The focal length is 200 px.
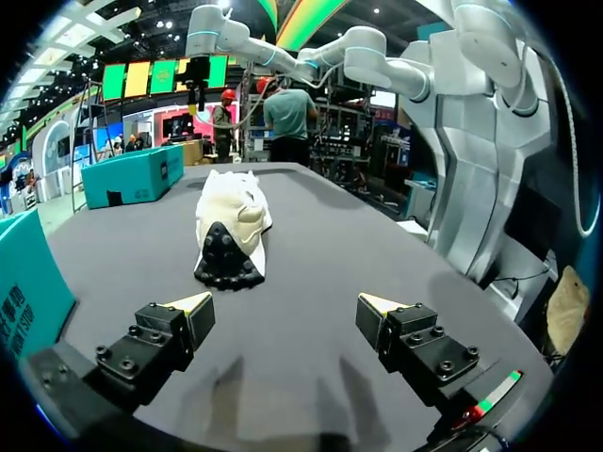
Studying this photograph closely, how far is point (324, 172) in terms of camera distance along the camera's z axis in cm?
283.1

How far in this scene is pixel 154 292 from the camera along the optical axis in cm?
19.5

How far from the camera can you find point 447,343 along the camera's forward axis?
4.6 centimetres

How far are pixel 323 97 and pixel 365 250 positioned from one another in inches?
105.12

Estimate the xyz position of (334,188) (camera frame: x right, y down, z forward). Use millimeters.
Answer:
(134, -126, 669)

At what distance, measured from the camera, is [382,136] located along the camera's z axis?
13.416 feet

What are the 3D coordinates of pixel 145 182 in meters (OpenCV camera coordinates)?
(-0.421, -0.122, 0.438)

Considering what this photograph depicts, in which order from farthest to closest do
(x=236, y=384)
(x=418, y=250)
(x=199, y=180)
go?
(x=199, y=180)
(x=418, y=250)
(x=236, y=384)

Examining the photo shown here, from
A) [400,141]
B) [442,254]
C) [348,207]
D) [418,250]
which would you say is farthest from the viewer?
[400,141]

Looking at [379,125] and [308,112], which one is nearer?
[308,112]

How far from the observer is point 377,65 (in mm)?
373

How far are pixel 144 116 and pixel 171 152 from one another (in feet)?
19.631

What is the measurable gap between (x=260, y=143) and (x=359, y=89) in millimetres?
1580

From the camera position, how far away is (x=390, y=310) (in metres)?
0.077

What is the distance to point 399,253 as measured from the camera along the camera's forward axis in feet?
1.032

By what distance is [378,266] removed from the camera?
11.15 inches

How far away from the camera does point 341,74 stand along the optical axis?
203.3cm

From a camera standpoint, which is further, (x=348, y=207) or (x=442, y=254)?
(x=442, y=254)

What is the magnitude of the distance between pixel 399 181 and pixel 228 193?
14.377 ft

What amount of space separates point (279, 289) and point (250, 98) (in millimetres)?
2503

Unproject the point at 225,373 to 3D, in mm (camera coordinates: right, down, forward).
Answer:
(-59, 126, 127)

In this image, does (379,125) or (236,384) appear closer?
(236,384)

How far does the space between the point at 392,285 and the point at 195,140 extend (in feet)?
12.772
